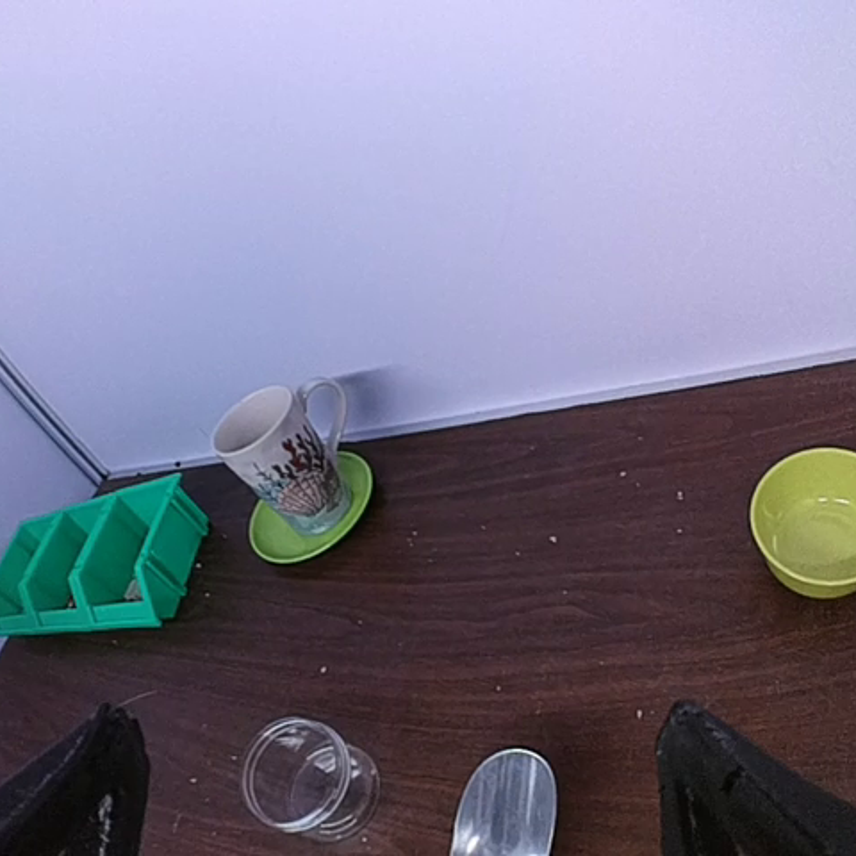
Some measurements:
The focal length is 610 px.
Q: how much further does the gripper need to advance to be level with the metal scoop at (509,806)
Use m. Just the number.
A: 0.117
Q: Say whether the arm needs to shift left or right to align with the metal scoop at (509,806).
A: right
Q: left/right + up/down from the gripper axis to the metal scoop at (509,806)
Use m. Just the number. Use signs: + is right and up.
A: [0.066, -0.227]
